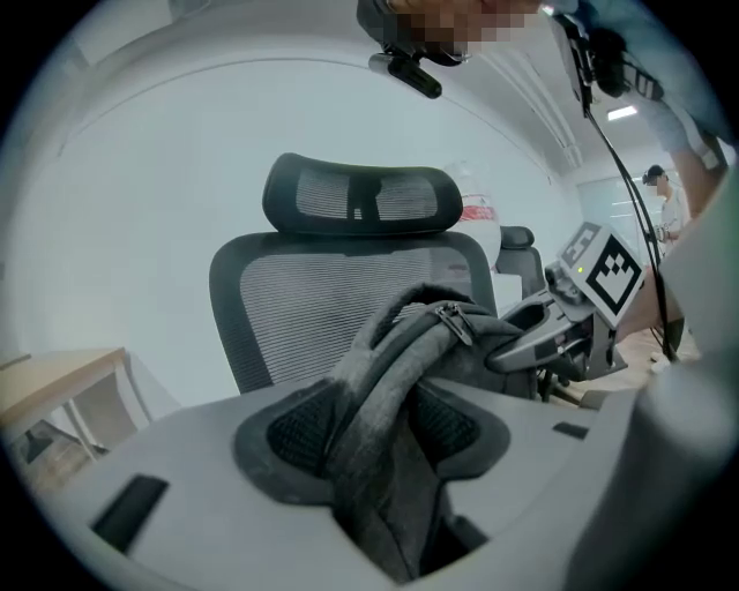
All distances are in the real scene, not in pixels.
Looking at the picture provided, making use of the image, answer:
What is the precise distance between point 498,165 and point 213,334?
1714 mm

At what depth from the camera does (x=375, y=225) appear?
0.271 metres

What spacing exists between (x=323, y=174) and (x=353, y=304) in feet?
0.701

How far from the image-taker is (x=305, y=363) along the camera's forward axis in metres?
0.205

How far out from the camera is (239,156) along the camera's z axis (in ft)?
1.343

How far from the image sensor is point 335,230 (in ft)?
0.813

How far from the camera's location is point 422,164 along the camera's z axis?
65.4cm

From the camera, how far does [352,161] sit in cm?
55.1

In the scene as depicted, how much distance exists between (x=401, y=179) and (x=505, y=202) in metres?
1.097

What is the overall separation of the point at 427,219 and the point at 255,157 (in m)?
0.603

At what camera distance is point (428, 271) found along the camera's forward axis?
297 millimetres

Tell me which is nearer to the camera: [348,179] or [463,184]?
[348,179]

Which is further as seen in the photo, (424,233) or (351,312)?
(424,233)

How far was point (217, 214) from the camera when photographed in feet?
1.345

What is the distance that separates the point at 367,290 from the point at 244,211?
498mm

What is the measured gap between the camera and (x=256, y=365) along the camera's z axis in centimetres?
18.8

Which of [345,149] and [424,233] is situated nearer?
[424,233]

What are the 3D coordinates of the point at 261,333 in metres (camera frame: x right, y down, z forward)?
(-0.137, 0.049, 0.196)

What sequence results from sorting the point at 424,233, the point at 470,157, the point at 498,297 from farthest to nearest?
1. the point at 470,157
2. the point at 498,297
3. the point at 424,233

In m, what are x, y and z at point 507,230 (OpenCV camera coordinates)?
(0.790, -0.371, 0.820)

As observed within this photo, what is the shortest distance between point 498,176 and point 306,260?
135.1cm

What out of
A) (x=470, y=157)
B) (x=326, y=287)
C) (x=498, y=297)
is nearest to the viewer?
(x=326, y=287)

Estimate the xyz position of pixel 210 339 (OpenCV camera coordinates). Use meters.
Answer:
(-0.435, 0.124, 0.369)
